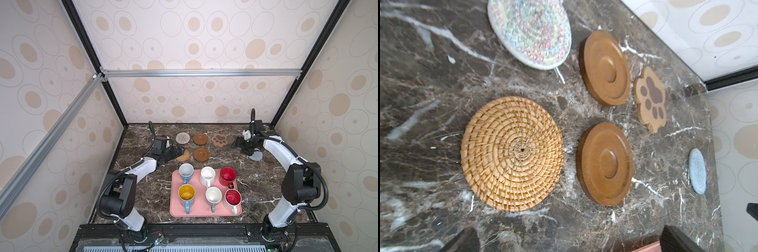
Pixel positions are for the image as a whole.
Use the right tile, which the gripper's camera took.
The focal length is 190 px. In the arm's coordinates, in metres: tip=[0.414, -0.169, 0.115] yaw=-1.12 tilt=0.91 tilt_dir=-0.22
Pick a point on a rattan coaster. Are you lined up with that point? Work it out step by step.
Rattan coaster: at (512, 153)
Going straight down, the gripper lands at: (500, 211)
Offset right in the picture ≈ 0.007 m
Offset up in the picture ≈ 0.049 m
Picture right, in the arm's axes = (cos(yaw), sin(yaw)) = (cos(-1.12), sin(-1.12)) = (0.436, -0.900)
Picture up, in the arm's axes = (-sin(yaw), cos(yaw)) = (0.900, 0.436)
Move = offset right * picture right + offset up * picture up = 0.007 * (0.436, -0.900) + 0.049 * (0.900, 0.436) = (0.047, 0.015) m
Target = tip + move = (0.414, -0.169) + (0.047, 0.015) = (0.461, -0.154) m
Length of the move = sqrt(0.047^2 + 0.015^2) = 0.049 m
Lined up (within 0.02 m)? 0.049 >= 0.02, so no
